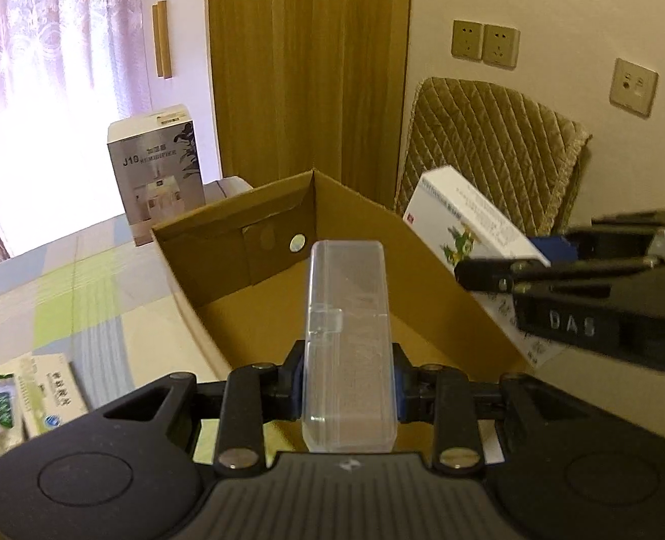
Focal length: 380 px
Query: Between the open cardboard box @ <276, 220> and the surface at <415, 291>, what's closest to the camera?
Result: The surface at <415, 291>
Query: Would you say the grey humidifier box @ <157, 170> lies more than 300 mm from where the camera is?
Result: Yes
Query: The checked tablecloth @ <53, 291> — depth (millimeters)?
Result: 468 mm
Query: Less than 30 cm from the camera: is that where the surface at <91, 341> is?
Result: No
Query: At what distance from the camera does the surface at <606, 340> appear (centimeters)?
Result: 9.7 cm
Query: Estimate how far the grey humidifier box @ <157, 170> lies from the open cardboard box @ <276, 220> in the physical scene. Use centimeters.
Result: 21.5 cm
